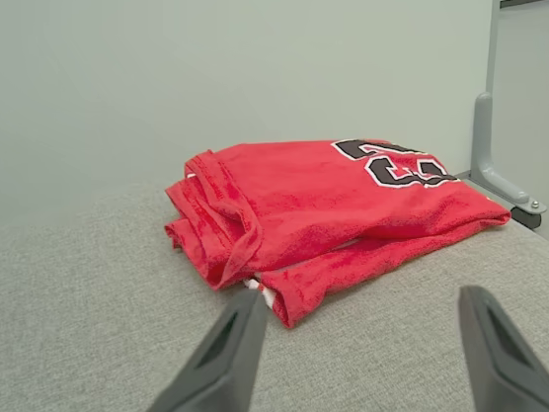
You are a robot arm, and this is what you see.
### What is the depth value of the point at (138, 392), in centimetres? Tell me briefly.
Measured from the camera, the point at (138, 392) is 23.2 cm away.

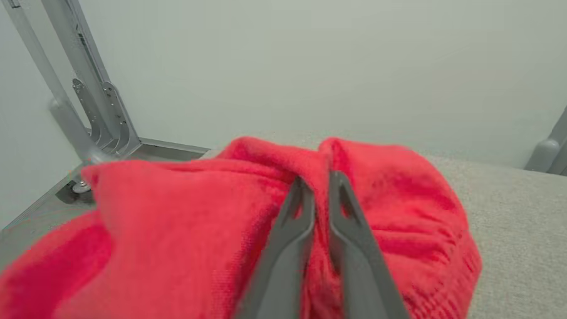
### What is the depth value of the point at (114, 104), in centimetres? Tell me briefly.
Measured from the camera, the point at (114, 104) is 87.4 cm away.

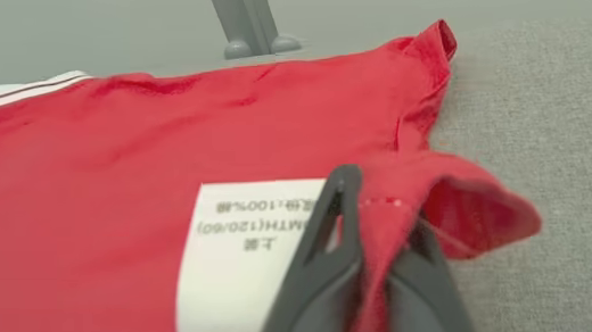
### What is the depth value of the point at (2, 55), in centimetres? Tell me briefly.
Measured from the camera, the point at (2, 55) is 87.1 cm away.

